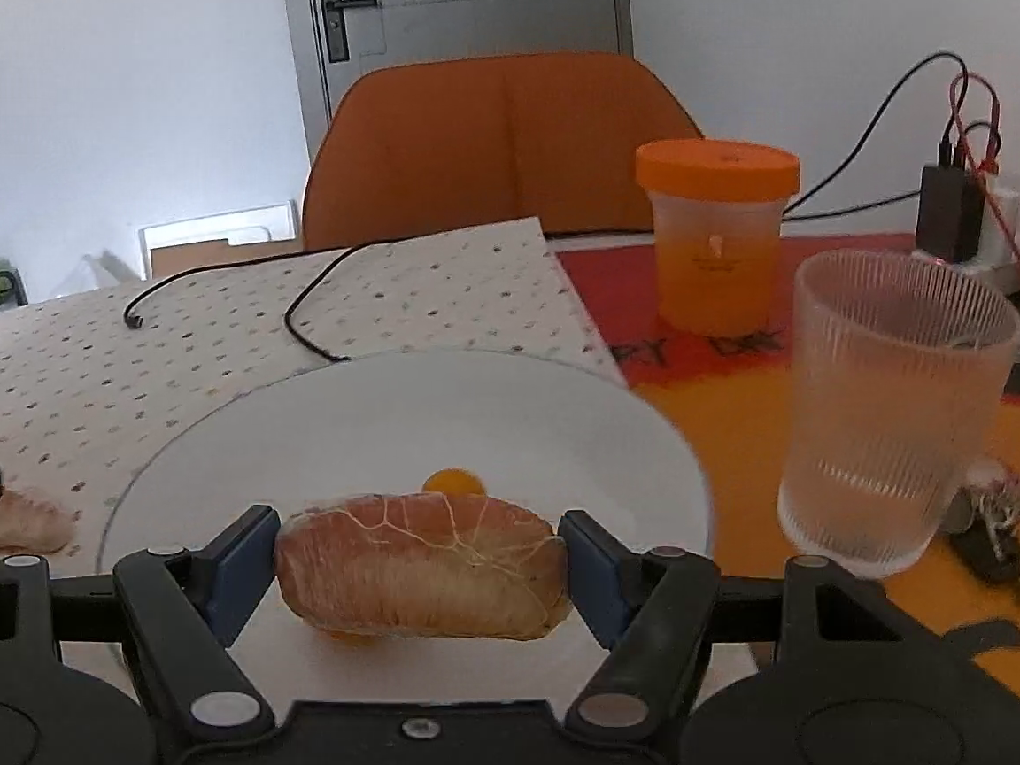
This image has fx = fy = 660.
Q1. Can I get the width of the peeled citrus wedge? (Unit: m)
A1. About 0.028 metres

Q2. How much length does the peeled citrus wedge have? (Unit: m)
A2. About 0.055 metres

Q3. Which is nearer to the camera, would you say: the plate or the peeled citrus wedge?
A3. The peeled citrus wedge

